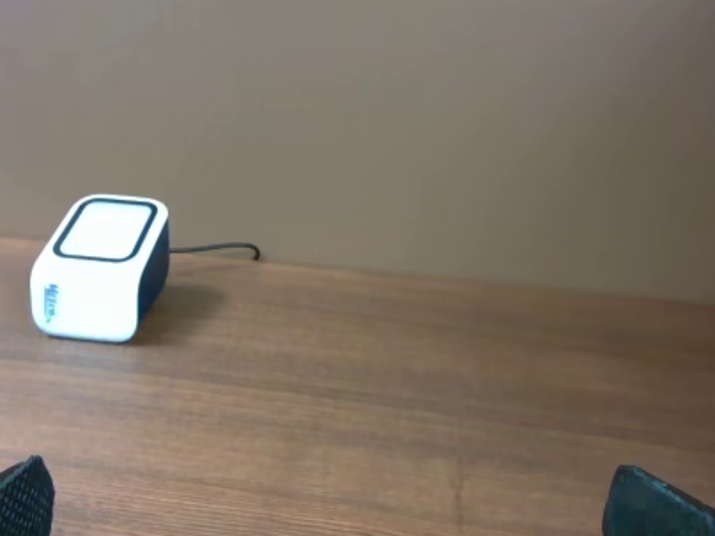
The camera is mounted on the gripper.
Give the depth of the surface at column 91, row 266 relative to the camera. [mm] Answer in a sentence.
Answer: The camera is 450 millimeters from the surface at column 91, row 266.
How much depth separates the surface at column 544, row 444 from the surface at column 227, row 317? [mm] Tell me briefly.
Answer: About 122 millimeters further away.
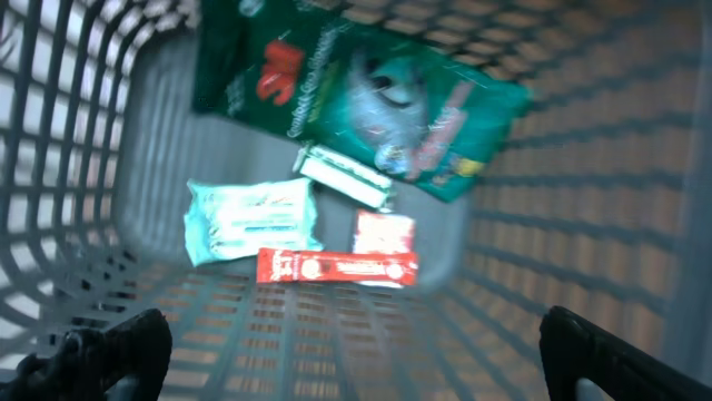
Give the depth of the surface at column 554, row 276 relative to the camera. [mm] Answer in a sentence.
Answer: The camera is 266 millimeters from the surface at column 554, row 276.
